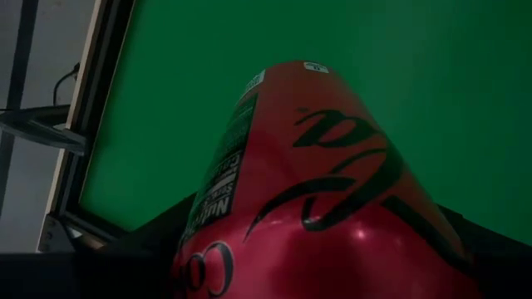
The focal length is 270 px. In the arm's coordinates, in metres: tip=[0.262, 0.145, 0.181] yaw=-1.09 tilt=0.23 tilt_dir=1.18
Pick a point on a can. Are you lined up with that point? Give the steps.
Can: at (316, 183)
Going straight down, the gripper lands at: (292, 198)
Error right in the picture ≈ 0.008 m
Error up in the picture ≈ 0.020 m
Picture right, in the arm's axes = (cos(yaw), sin(yaw)) = (cos(-1.09), sin(-1.09)) = (0.462, -0.887)
Picture up, in the arm's axes = (-sin(yaw), cos(yaw)) = (0.887, 0.462)
Move = error right * picture right + error up * picture up = 0.008 * (0.462, -0.887) + 0.020 * (0.887, 0.462) = (0.021, 0.002) m
New position = tip + move = (0.262, 0.145) + (0.021, 0.002) = (0.283, 0.147) m
Distance to move = sqrt(0.021^2 + 0.002^2) = 0.021 m
Lined up (within 0.02 m)? 0.021 >= 0.02, so no
